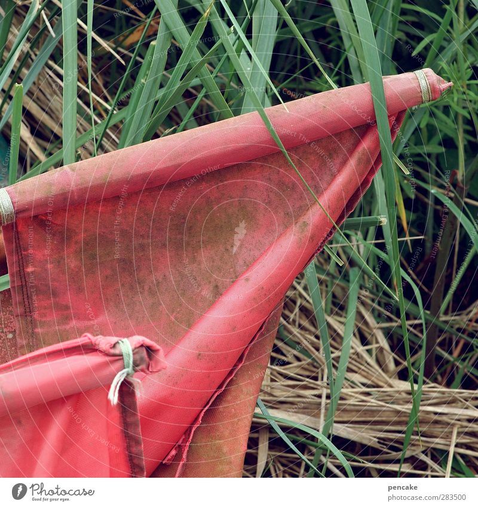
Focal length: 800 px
depth at the green and white string tie: 0.853 m
